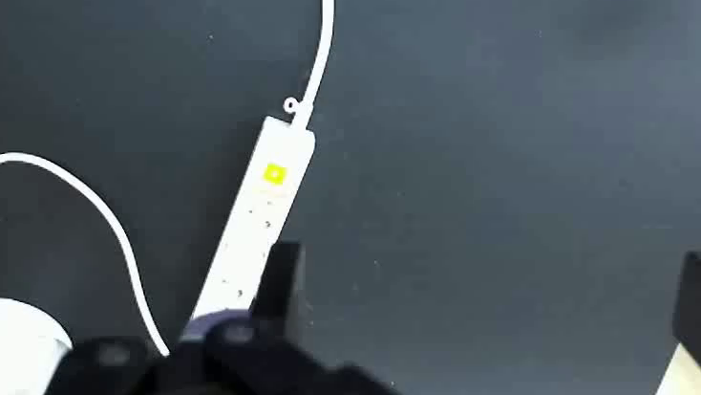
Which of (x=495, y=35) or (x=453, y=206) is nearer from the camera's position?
(x=495, y=35)

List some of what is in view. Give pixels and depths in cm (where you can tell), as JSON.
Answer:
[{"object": "power button", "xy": [277, 172], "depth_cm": 65.3}, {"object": "black table", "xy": [513, 116], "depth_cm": 67.6}, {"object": "extension cord", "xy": [254, 219]}]

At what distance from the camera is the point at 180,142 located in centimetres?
67.1

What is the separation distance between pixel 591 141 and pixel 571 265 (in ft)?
0.467

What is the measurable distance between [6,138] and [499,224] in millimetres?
488

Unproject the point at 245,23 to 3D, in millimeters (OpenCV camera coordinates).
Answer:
(-93, -155, 627)

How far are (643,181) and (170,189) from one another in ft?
1.564

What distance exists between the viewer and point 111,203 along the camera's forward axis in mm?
694

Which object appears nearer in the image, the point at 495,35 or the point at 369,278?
the point at 495,35

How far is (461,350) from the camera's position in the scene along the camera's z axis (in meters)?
0.792

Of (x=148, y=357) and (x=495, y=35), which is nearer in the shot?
(x=148, y=357)

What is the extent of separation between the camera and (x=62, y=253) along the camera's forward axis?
2.339 feet

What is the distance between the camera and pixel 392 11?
62.9 centimetres

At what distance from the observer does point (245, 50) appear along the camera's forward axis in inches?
25.06

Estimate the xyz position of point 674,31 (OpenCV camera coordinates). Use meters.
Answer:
(0.302, -0.155, 0.648)

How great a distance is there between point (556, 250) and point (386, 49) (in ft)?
0.936

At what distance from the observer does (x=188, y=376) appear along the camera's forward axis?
112 mm

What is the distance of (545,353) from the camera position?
2.620 ft
